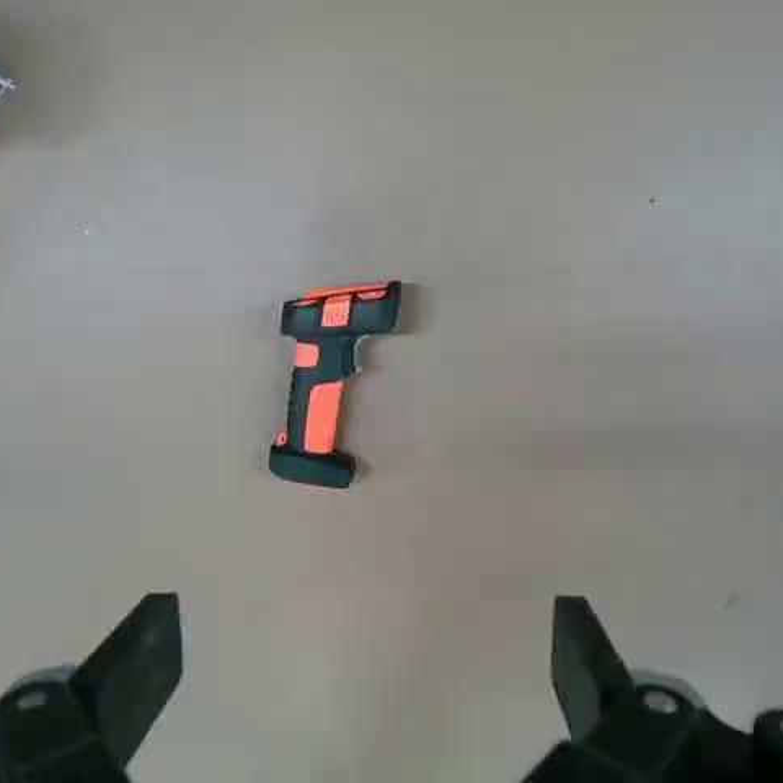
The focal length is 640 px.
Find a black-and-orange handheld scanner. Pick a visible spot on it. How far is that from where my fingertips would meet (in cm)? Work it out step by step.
Where the fingertips would meet: at (370, 605), depth ~ 15.6 cm
Black-and-orange handheld scanner: at (327, 380), depth ~ 55.7 cm
Forward = object depth - fingertip depth = 55.7 - 15.6 = 40.1 cm
Right of the fingertips ~ -5.9 cm
Down from the fingertips ~ -6.8 cm
Total distance = sqrt(forward**2 + right**2 + down**2) = sqrt(40.1**2 + (-5.9)**2 + (-6.8)**2) = 41.1 cm
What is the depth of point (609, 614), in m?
0.618
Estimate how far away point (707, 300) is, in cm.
56.5
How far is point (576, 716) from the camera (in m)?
0.122
